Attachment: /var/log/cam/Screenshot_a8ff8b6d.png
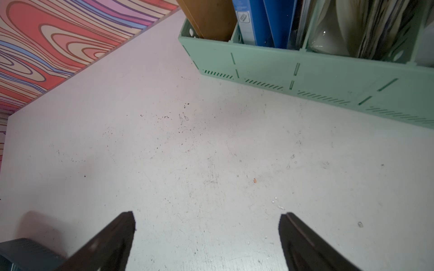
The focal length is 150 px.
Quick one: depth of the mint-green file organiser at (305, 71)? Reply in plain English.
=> That's 0.171 m.
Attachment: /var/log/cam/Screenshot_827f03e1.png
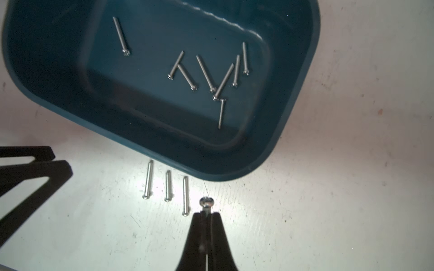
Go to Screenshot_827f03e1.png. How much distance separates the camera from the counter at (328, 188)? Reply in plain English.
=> About 0.183 m from the camera.
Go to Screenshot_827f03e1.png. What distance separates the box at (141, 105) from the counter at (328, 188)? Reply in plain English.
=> They're about 0.248 m apart.
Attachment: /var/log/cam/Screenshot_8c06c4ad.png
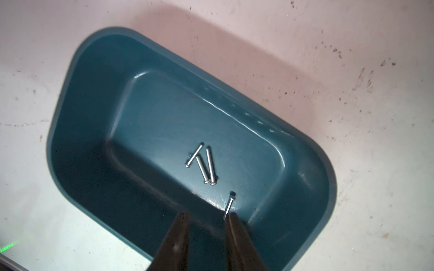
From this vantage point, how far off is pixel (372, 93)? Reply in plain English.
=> 0.160 m or so.
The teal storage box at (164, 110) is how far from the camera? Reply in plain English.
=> 0.190 m from the camera.
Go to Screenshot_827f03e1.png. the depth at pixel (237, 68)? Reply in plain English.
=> The depth is 0.178 m.
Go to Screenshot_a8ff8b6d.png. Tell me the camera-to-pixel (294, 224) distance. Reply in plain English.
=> I'd say 0.086 m.
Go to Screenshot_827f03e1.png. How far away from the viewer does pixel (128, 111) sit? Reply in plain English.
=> About 0.190 m.
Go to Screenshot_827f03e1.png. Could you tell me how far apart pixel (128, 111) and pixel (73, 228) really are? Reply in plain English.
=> 0.168 m or so.
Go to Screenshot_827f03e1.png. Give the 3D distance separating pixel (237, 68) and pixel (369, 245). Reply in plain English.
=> About 0.256 m, straight-line.
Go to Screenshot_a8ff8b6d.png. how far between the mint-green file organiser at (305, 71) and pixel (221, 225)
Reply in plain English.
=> Best guess: 0.229 m.
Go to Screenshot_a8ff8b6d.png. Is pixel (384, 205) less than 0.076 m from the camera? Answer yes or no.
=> No
